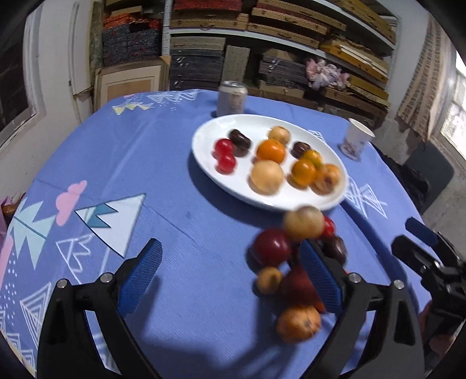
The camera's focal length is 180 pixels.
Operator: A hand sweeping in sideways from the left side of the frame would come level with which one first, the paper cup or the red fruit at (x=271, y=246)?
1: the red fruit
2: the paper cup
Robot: 1
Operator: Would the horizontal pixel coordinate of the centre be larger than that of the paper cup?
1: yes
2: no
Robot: 2
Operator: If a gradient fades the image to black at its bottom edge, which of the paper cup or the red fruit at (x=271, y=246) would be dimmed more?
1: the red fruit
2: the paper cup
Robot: 1
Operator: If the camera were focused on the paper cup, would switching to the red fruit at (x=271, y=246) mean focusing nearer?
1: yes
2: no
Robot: 1
